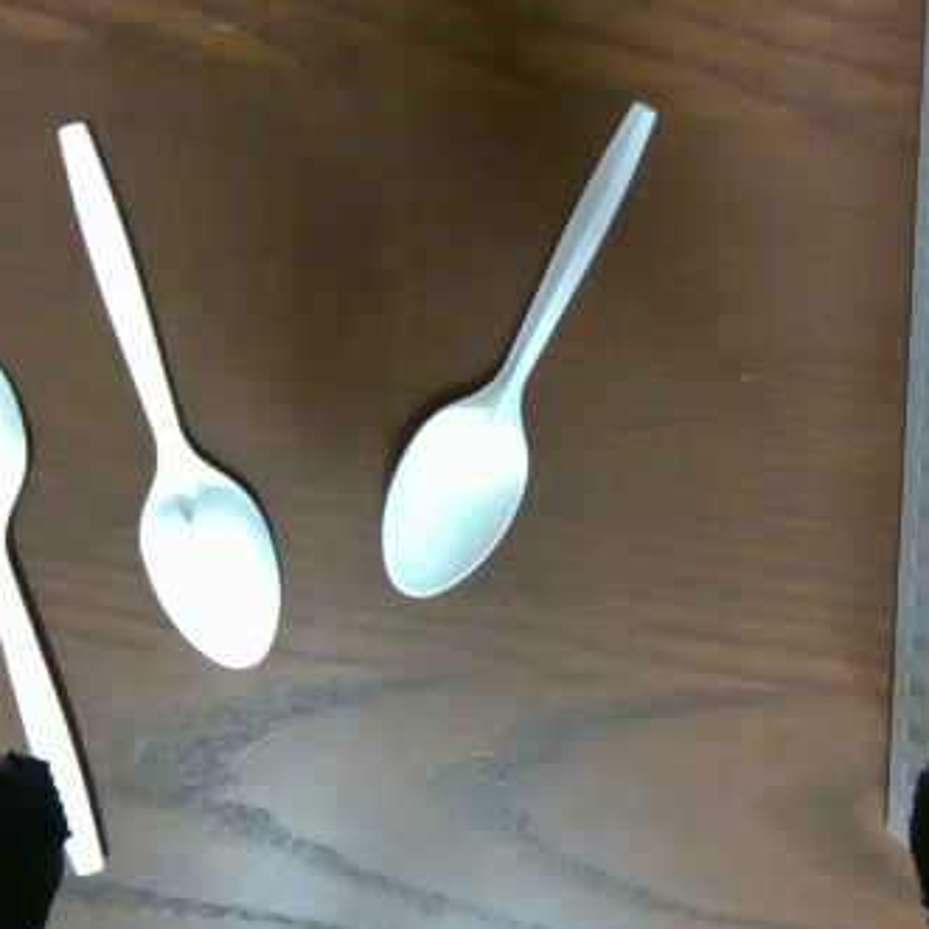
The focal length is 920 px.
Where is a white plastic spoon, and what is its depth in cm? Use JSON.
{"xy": [206, 537], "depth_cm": 27.3}
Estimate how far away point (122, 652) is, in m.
0.27
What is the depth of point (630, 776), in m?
0.29
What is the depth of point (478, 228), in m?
0.28
